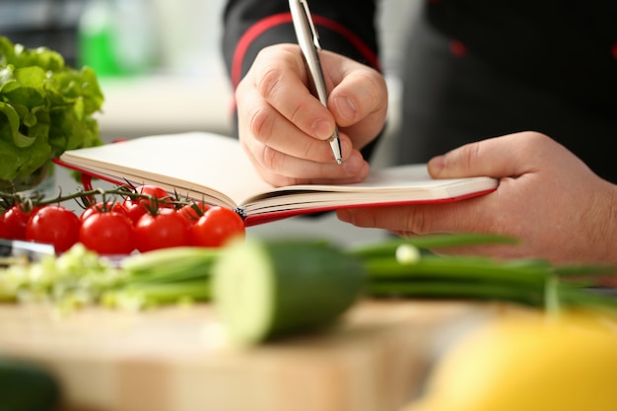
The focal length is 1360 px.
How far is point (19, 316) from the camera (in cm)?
58.8
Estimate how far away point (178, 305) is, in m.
0.60
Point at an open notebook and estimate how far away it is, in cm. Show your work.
Location: (245, 188)
Edges: (59, 159), (494, 188)
Apparent span = sqrt((494 - 59)^2 + (188 - 159)^2) = 436 px
Physical span: about 27.8 cm
Depth = focal length * physical span / apparent span = 1360 * 27.8 / 436 = 86.7 cm
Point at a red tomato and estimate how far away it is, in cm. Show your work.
Location: (162, 231)
Edges: (135, 235), (189, 226)
Apparent span = sqrt((189 - 135)^2 + (235 - 226)^2) = 55 px
Physical span: about 3.0 cm
Depth = focal length * physical span / apparent span = 1360 * 3.0 / 55 = 74.2 cm
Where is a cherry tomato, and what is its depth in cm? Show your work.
Location: (107, 233)
Edges: (79, 230), (134, 237)
Apparent span = sqrt((134 - 79)^2 + (237 - 230)^2) = 55 px
Physical span: about 3.0 cm
Depth = focal length * physical span / apparent span = 1360 * 3.0 / 55 = 74.2 cm
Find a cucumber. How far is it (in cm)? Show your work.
Location: (283, 287)
Edges: (214, 297), (366, 277)
Apparent span = sqrt((366 - 214)^2 + (297 - 277)^2) = 153 px
Physical span: about 6.2 cm
Depth = focal length * physical span / apparent span = 1360 * 6.2 / 153 = 55.1 cm
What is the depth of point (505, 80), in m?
1.24
